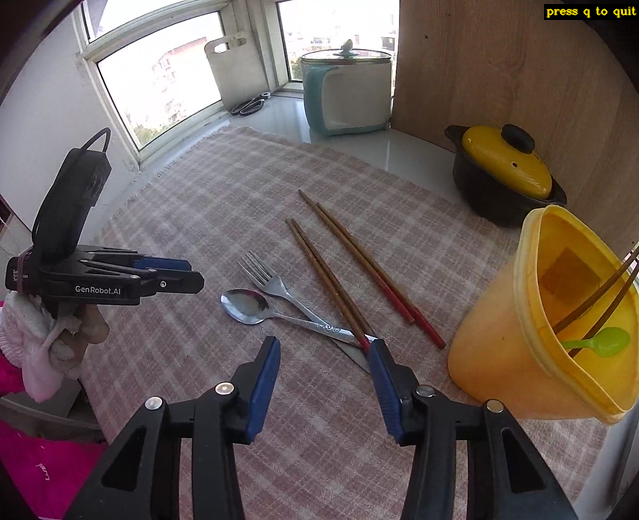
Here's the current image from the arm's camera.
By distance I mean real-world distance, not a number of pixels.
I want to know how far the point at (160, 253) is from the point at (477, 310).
As the crow flies, the point at (160, 253) to the point at (477, 310) is 38.0 centimetres.
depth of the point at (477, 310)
In camera coordinates, the point at (477, 310) has a depth of 16.5 centimetres.
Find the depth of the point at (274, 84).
The point at (274, 84) lies at roughly 55.2 centimetres from the camera.
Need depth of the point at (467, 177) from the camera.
The scene depth at the point at (467, 177) is 25.6 centimetres.
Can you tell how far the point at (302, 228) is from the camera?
The point at (302, 228) sits 28.7 centimetres from the camera.
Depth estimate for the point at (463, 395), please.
From the lens, the point at (463, 395) is about 17.9 centimetres away.
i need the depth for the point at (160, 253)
The estimated depth of the point at (160, 253) from the camera is 29.5 centimetres.
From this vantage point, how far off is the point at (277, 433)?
The camera sees the point at (277, 433) at a depth of 18.0 centimetres.
